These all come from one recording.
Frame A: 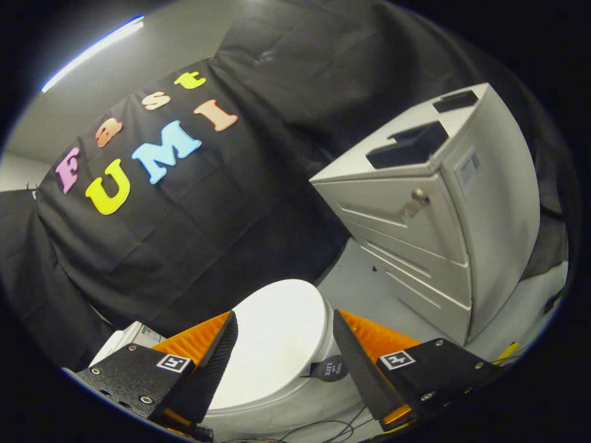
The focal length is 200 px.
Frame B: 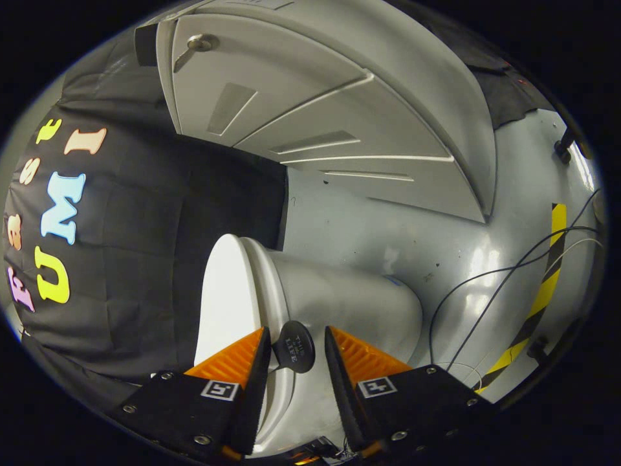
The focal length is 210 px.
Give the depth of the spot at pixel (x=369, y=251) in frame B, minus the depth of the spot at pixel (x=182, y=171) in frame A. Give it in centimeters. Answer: -25.4 cm
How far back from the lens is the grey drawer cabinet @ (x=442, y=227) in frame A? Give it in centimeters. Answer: roughly 17.5 cm
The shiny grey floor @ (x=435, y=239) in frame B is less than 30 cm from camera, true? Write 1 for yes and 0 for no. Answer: 0
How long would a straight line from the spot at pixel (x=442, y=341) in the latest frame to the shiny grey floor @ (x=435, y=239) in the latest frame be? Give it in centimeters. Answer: roughly 31.1 cm
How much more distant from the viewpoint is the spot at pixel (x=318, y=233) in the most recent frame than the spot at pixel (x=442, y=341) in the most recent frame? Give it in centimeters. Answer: roughly 44.1 cm
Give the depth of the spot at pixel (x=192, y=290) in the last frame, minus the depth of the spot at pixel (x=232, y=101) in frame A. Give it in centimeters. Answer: -19.6 cm
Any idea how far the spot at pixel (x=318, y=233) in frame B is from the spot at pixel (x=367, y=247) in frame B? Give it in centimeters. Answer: roughly 24.6 cm
